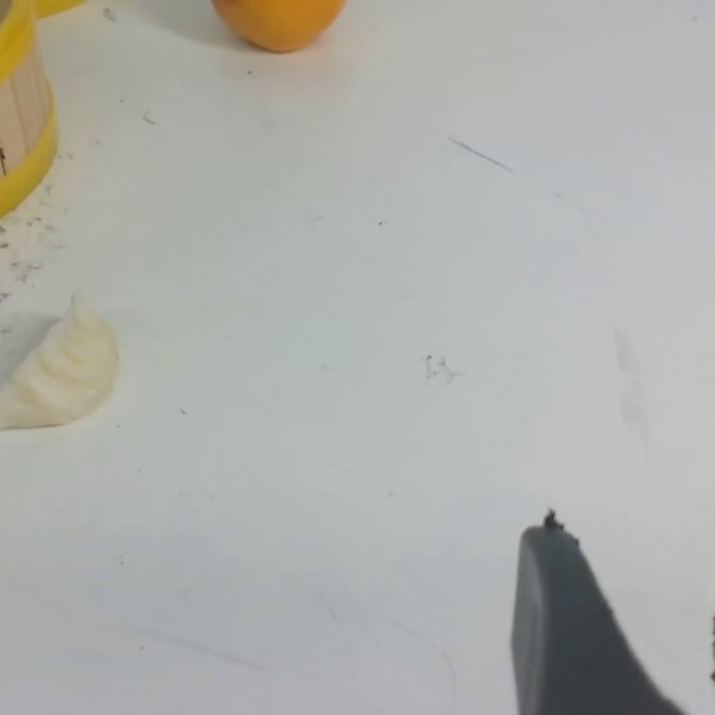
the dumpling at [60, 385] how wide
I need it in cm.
I'd put it at 2.7 centimetres.

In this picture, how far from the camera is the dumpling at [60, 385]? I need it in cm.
About 29.4 centimetres.

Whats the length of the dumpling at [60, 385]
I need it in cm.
Around 4.4 centimetres long.

